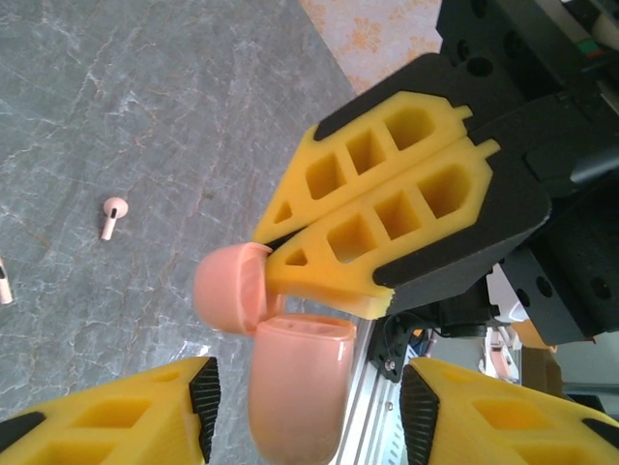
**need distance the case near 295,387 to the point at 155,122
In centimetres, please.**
31.4 centimetres

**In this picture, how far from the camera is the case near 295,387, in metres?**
0.069 metres

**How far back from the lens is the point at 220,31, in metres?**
0.411 metres

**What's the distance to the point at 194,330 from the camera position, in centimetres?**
31.2 centimetres

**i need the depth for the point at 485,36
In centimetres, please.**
9.9 centimetres

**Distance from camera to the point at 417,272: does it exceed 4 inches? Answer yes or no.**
No

